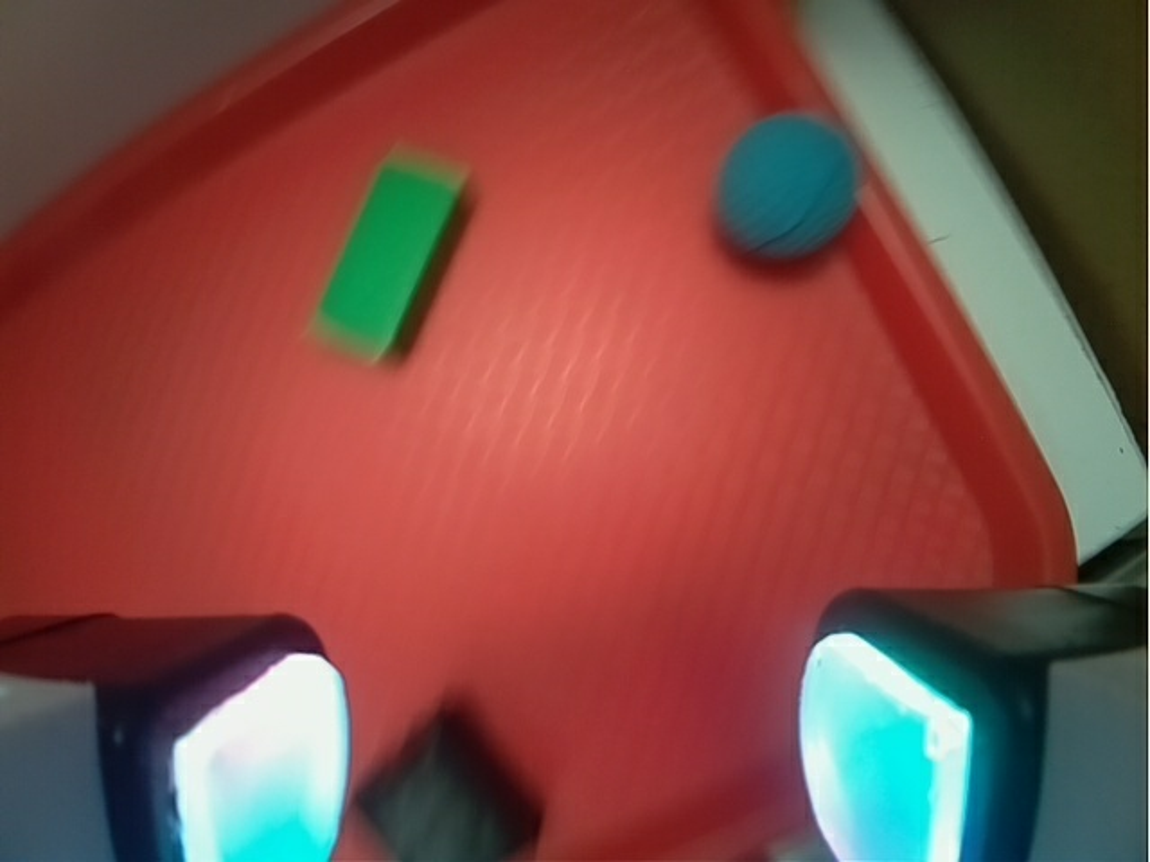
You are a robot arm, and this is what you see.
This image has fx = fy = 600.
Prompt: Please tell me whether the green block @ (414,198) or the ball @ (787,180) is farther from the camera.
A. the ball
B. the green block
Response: B

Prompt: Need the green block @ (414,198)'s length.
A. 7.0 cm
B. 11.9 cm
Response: A

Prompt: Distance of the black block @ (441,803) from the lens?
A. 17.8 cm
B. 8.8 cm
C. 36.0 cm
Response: A

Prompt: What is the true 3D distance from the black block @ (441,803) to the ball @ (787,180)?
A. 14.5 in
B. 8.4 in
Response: B

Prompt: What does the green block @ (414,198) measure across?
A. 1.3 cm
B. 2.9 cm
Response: B

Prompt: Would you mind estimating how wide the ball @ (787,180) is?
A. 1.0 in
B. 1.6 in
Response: B

